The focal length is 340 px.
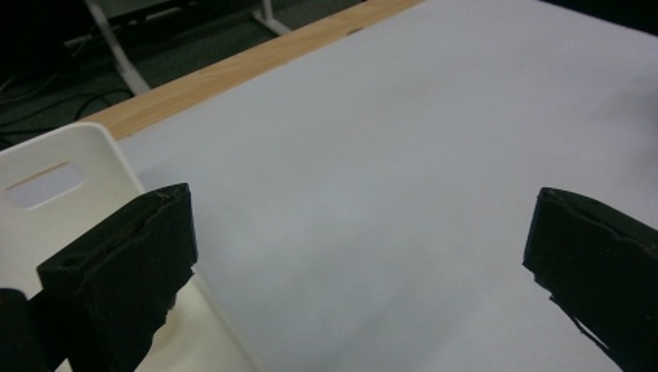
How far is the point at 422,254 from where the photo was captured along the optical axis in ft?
0.831

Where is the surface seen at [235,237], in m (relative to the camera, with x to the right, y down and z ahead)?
(-0.074, 0.041, 0.266)

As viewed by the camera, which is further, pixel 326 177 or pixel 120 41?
pixel 120 41

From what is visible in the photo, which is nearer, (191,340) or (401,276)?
(191,340)

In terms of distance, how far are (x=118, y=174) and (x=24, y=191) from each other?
141mm

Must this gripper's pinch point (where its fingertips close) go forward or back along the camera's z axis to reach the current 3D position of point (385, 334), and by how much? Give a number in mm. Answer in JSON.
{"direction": "forward", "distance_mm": 104}

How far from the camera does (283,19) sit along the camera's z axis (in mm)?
1898

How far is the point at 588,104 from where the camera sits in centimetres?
36.4

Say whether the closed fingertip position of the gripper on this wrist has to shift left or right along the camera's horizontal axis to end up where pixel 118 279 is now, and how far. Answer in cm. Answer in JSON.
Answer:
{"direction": "left", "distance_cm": 4.7}

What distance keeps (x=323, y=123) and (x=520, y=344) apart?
0.252 meters

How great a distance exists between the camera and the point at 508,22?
0.488m

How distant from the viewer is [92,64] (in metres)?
1.627

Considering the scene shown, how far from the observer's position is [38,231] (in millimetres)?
231

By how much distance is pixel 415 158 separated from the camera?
0.317m

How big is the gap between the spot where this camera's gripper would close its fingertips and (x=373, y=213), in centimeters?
16.8

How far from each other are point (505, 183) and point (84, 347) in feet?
1.022

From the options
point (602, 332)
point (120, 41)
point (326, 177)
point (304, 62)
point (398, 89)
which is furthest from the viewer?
point (120, 41)

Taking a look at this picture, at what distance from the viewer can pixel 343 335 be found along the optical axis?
0.218 metres

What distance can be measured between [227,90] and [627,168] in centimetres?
41.2

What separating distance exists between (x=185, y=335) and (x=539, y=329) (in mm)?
231

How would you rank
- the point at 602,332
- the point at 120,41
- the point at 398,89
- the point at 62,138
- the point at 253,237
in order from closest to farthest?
the point at 602,332 → the point at 62,138 → the point at 253,237 → the point at 398,89 → the point at 120,41

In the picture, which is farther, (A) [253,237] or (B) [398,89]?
(B) [398,89]

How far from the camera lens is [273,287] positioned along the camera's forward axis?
23.9cm

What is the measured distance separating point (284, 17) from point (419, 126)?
1.834 meters

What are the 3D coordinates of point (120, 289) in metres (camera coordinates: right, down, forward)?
(-0.037, 0.018, 0.060)

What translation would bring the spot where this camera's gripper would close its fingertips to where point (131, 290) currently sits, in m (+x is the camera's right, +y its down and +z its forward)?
(-0.047, 0.012, -0.051)

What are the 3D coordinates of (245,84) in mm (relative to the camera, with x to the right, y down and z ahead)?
(-99, -121, 399)
